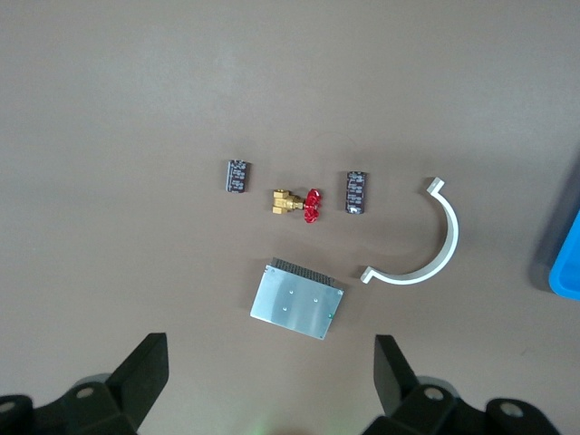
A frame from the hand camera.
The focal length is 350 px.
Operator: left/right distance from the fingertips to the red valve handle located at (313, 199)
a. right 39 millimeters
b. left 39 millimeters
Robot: a
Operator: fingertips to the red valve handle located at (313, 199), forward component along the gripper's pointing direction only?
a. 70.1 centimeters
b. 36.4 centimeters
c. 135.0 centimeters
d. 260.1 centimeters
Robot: b
